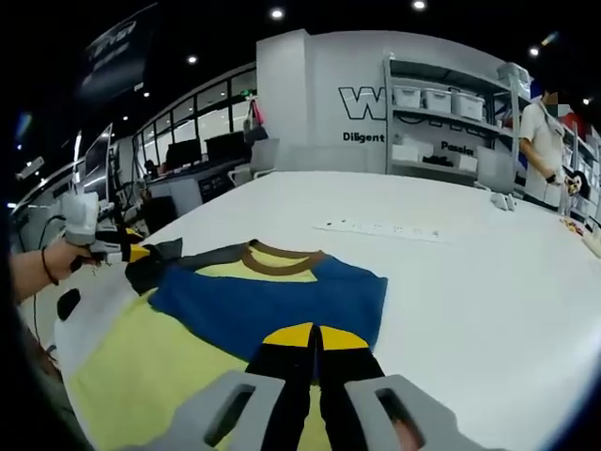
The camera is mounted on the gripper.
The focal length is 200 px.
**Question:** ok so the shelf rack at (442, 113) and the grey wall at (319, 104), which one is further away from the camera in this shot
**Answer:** grey wall

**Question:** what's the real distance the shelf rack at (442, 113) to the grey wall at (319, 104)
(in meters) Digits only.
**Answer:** 1.51

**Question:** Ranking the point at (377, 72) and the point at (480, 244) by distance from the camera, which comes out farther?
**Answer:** point at (377, 72)

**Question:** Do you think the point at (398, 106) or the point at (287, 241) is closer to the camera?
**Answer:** point at (287, 241)

